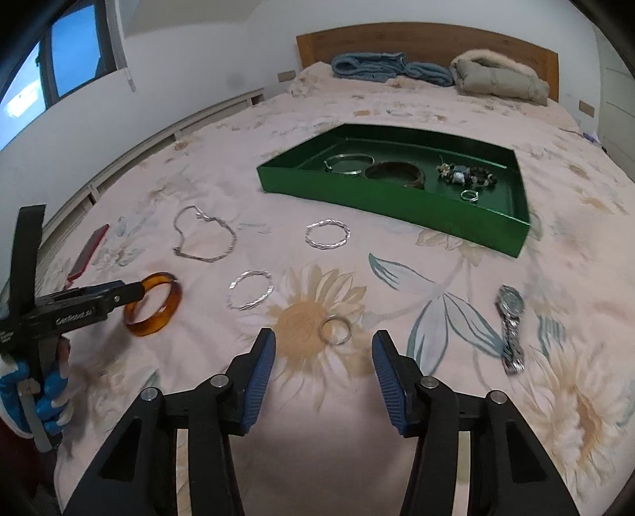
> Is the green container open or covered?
It is open at the top, so you can see what is inside.
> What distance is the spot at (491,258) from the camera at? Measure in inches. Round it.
about 6 in
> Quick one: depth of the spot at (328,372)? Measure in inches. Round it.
about 5 in
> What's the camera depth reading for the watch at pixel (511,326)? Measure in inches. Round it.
about 5 in
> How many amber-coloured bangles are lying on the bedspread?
There is one amber-coloured bangle.
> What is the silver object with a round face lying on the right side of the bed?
A wristwatch
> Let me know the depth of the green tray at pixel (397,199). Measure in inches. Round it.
about 8 in
